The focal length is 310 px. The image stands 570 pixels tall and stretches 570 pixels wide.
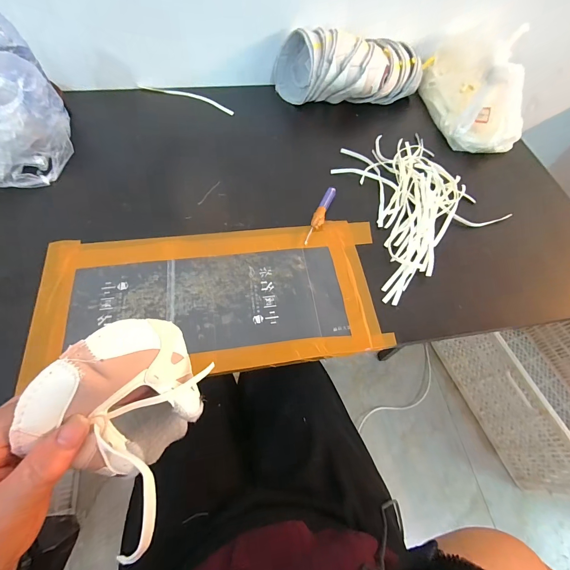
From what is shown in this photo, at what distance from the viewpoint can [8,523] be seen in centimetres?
17.2

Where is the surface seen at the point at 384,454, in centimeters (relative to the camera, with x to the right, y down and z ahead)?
(33.0, 56.0, 101.1)

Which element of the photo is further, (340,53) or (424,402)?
(424,402)

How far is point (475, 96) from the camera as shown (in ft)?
1.850

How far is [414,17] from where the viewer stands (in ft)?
2.262

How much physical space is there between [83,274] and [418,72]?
71.5 cm

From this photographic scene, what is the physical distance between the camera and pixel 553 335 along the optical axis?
1.166 metres

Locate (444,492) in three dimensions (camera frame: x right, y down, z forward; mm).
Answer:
(502, 652, 961)

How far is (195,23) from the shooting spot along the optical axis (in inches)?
22.71

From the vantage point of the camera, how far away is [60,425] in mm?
193

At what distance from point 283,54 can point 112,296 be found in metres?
0.569

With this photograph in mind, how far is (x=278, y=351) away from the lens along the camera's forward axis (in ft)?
1.256

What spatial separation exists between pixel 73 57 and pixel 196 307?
555 millimetres

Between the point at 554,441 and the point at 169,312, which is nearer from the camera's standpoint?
the point at 169,312

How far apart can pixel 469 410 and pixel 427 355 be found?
0.228 meters

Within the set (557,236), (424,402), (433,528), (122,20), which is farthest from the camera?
(424,402)

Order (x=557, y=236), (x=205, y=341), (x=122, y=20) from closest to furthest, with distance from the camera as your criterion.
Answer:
1. (x=205, y=341)
2. (x=557, y=236)
3. (x=122, y=20)

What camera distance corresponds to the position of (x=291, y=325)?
1.314ft

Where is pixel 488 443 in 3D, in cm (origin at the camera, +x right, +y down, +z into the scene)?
(70.4, 54.8, 105.9)

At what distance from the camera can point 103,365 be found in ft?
0.622

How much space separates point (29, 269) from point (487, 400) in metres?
1.338

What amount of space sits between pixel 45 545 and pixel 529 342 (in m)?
1.538

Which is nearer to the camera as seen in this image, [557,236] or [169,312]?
[169,312]
